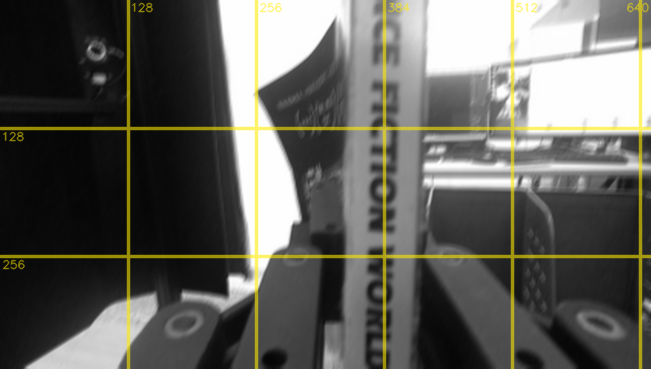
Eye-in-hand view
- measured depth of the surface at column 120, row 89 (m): 1.37
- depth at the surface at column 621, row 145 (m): 1.43
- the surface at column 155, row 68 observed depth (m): 1.43
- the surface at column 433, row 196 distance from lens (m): 0.32
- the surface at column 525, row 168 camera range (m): 1.33
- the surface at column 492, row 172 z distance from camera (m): 1.35
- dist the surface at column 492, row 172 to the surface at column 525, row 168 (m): 0.13
